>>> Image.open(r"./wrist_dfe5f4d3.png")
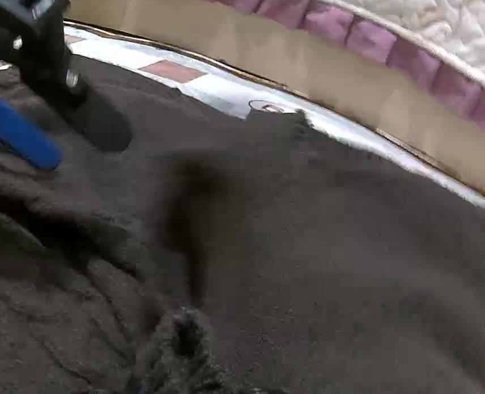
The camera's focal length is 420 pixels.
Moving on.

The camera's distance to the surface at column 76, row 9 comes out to 649 mm.
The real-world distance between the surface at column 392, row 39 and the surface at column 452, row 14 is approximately 86 mm.
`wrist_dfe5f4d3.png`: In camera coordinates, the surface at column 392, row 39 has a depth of 467 mm.
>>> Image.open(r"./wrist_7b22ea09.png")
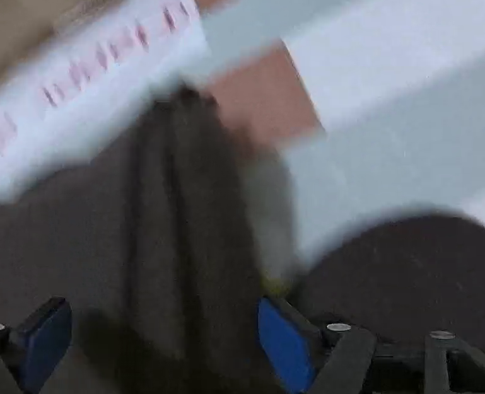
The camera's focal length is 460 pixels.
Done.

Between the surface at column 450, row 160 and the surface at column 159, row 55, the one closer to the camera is the surface at column 450, row 160.
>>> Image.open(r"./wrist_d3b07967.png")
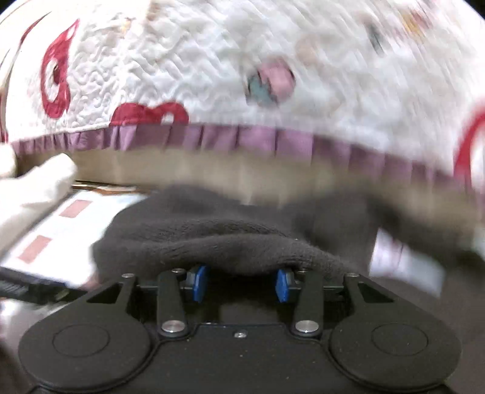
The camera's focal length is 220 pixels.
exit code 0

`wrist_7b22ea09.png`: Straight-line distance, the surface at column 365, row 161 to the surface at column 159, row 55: 173 mm.
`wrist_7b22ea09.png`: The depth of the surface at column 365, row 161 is 204 mm.
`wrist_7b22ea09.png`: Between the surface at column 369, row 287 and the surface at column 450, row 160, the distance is 64 mm.
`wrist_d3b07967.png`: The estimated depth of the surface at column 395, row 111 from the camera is 255 mm.
